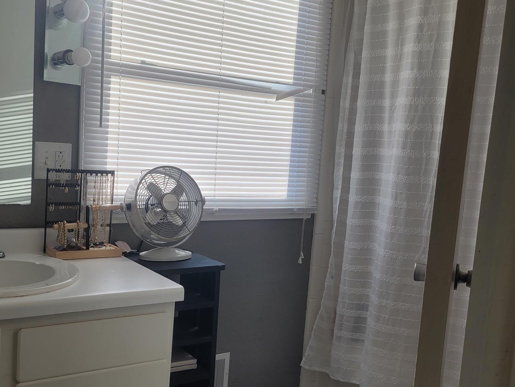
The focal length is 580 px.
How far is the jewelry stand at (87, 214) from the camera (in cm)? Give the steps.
Edge pixels: (82, 169), (82, 259)
Physical size ≈ 30.2 cm
Apparent size = 259 − 169 = 90 px
Distance from the camera = focal length × physical size / apparent size = 580 × 30.2 / 90 = 194.6 cm
